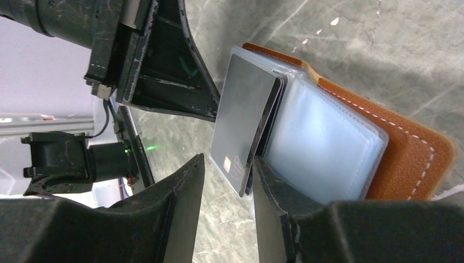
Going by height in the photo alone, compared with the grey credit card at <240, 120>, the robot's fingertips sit lower.
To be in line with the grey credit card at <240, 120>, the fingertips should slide 0.8 cm right.
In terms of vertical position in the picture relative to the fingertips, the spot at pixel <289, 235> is further down.
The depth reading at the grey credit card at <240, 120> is 16.0 cm.
